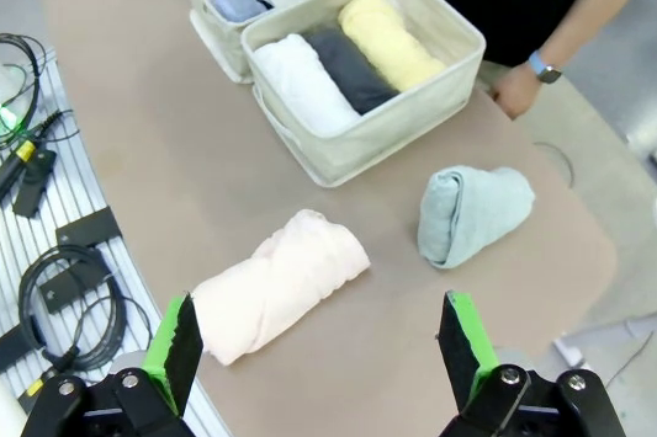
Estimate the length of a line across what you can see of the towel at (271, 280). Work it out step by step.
Actual size ≈ 9.4 cm
Endpoints: (253, 255), (299, 318)
Size in pixels = √((299 - 253)² + (318 - 255)²) = 78 px
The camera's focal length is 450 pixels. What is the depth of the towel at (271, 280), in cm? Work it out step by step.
Depth = focal length · actual size / size in pixels = 450 · 9.4 / 78 = 54.2 cm
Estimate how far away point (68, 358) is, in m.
0.637
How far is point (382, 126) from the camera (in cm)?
55.3
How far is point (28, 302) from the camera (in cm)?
68.5
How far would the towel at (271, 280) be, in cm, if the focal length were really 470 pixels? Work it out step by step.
Depth = focal length · actual size / size in pixels = 470 · 9.4 / 78 = 56.6 cm
